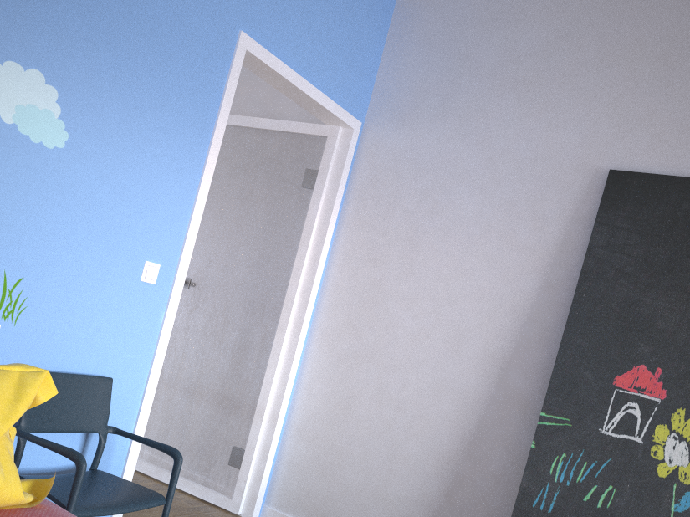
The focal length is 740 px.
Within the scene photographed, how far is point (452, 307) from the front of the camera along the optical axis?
137 inches

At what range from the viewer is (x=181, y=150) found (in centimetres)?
288

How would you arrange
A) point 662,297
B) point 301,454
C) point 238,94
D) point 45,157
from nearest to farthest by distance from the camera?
point 45,157 → point 662,297 → point 301,454 → point 238,94

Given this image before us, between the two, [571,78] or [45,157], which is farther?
[571,78]

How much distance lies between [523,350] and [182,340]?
6.12 ft

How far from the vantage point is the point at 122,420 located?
9.30 ft

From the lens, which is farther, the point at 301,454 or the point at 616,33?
the point at 301,454

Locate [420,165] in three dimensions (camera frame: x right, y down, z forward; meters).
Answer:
(0.37, -0.46, 3.74)

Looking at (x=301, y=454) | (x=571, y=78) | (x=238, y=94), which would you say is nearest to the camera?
(x=571, y=78)

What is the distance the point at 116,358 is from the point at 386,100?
1.98 meters

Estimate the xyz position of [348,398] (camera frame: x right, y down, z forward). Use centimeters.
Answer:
(2, 70, 366)

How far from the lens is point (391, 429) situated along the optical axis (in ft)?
11.5

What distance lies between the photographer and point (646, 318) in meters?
2.98

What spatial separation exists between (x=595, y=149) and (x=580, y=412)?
3.78ft

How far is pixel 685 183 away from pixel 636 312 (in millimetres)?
561

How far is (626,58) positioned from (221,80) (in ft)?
5.77

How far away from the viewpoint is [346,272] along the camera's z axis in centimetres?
382

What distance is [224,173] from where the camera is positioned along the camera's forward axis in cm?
416

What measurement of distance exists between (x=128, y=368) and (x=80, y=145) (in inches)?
34.3

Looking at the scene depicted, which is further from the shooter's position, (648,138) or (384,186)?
(384,186)

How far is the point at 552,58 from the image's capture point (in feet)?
11.5

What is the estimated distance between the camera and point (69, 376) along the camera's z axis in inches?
99.3

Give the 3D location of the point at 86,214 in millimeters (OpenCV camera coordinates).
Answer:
(-896, -152, 2546)
